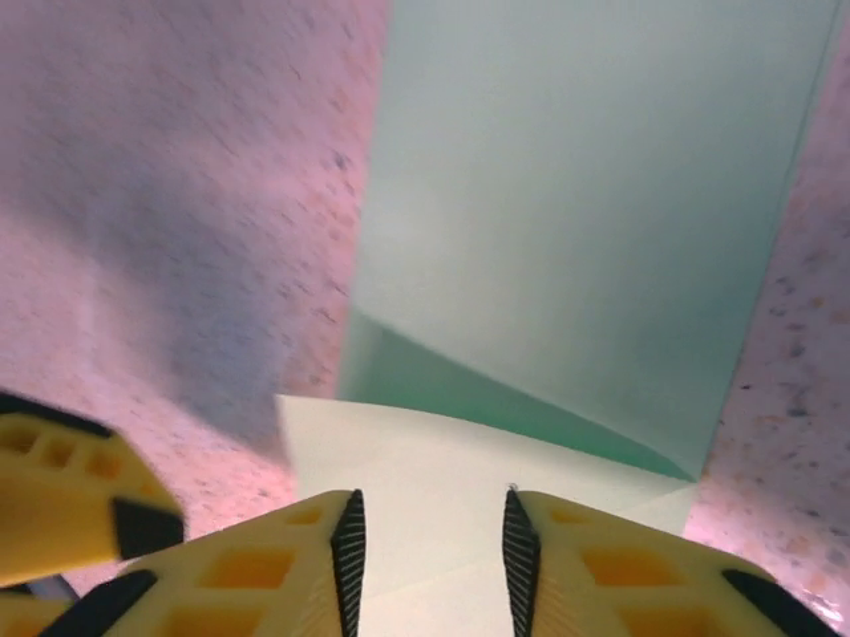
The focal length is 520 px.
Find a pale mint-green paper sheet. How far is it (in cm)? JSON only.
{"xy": [582, 158], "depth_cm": 11.5}
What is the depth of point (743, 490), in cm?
10.3
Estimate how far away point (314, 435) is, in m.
0.171
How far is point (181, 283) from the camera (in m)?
0.206
